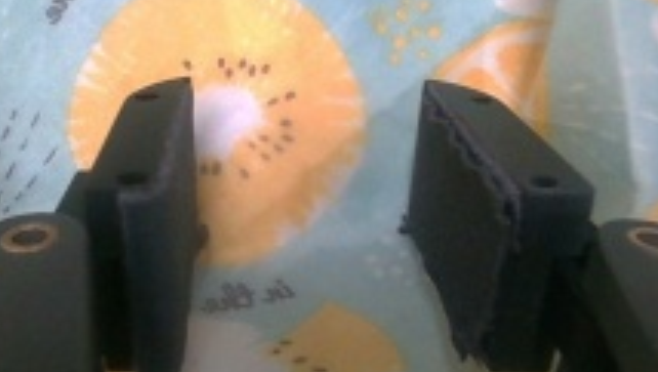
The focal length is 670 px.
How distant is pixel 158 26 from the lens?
0.110m

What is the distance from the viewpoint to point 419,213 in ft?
0.331

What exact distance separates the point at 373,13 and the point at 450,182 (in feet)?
0.134

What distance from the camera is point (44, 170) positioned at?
0.102 metres

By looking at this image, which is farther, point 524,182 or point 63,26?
point 63,26

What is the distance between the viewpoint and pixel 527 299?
0.080 m

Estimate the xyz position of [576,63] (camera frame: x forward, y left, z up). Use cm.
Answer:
(11.5, -4.1, 2.0)

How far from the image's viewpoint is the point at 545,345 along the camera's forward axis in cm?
8.3

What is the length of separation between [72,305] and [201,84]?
5.7 cm

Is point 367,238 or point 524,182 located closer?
point 524,182

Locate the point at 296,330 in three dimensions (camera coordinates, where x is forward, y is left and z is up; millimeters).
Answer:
(111, 6, -24)

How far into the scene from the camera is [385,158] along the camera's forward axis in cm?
11.7

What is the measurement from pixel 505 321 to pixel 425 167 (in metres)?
0.026

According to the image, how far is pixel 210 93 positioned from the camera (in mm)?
112

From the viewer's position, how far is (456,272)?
0.088 meters

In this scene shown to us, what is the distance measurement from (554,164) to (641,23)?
4.6cm

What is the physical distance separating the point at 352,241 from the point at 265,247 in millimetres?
15

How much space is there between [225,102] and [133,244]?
0.043 meters

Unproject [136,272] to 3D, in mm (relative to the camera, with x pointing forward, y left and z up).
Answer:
(75, 22, -10)

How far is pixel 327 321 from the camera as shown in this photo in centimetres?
11.1

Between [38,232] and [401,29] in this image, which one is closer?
[38,232]
